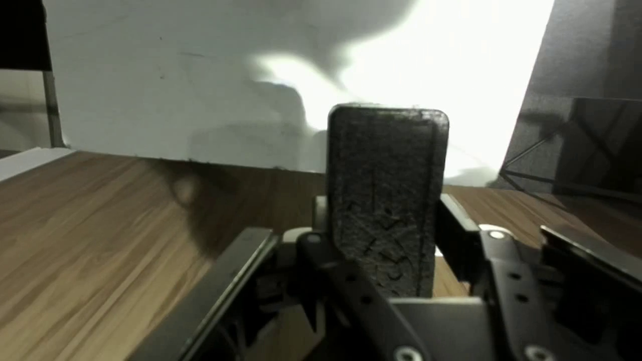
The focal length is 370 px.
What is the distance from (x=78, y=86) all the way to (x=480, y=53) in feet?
0.834

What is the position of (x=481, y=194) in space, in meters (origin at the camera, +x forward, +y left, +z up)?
(1.148, -0.502, -0.042)

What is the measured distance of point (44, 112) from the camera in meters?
1.156

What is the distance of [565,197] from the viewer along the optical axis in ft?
3.912

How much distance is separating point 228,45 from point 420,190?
148 mm

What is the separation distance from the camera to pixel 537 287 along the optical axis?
3.68 inches

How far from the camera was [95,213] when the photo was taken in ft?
2.609

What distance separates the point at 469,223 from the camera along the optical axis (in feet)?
0.447

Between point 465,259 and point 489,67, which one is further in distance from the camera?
point 489,67

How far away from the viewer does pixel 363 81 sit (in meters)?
0.231

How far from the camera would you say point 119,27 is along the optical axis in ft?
0.736

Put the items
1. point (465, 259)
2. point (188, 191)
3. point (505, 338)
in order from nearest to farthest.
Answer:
point (505, 338) → point (465, 259) → point (188, 191)

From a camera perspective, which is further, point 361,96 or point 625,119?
point 625,119

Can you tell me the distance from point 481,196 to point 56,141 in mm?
1354

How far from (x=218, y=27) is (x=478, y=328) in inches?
8.32

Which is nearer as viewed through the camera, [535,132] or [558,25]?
[558,25]

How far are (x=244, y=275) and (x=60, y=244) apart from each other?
28.56 inches

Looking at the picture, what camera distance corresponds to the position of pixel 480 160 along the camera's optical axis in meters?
0.241

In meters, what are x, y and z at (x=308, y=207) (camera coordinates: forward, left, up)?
(0.934, 0.030, -0.068)

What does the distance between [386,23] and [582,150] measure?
1205 millimetres

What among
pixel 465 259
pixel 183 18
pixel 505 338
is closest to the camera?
pixel 505 338

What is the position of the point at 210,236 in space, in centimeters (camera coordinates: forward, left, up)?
(74.9, 22.3, -11.4)

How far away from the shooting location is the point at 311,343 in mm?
500
